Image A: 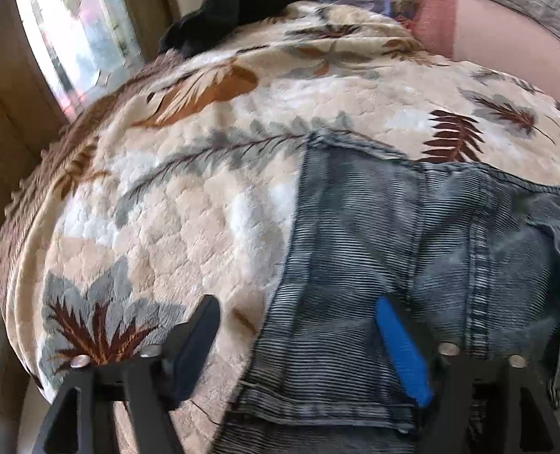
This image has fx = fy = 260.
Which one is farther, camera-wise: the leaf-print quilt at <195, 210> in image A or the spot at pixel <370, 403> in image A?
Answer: the leaf-print quilt at <195, 210> in image A
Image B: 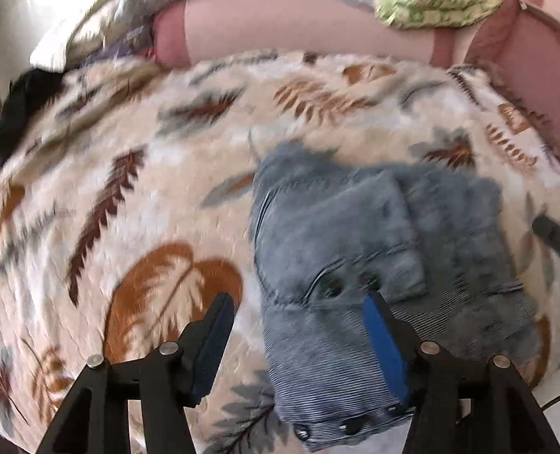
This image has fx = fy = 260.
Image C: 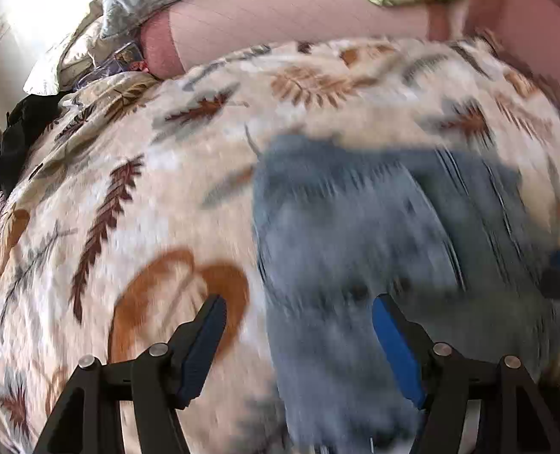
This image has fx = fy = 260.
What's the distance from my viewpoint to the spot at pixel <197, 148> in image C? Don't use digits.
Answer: thirty centimetres
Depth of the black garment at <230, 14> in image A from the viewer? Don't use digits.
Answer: forty-one centimetres
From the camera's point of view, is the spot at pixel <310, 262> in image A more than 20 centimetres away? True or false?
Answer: false
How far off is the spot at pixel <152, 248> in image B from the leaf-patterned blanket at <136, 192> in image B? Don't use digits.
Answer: nine centimetres
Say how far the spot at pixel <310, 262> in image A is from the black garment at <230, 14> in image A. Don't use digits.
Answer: fifty-seven centimetres
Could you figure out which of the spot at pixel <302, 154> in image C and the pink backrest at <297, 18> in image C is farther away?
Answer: the pink backrest at <297, 18> in image C
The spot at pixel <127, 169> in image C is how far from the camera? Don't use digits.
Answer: thirty centimetres
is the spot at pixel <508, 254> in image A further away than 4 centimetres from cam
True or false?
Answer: true
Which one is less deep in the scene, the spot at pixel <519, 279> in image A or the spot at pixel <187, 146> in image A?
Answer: the spot at pixel <519, 279> in image A
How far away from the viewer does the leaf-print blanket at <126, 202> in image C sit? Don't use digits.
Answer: twenty-seven centimetres
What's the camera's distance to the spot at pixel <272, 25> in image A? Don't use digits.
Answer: forty-five centimetres
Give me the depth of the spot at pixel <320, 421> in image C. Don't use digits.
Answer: eleven centimetres
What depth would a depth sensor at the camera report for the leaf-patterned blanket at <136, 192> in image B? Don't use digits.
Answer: twenty-seven centimetres
